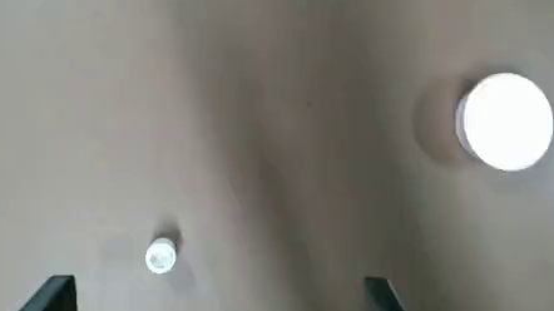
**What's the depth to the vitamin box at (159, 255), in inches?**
roughly 21.6in

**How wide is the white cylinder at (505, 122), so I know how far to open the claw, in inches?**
roughly 4.8in

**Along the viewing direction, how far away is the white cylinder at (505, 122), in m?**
roughly 0.604m

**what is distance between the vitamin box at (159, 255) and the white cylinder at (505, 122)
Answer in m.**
roughly 0.451m

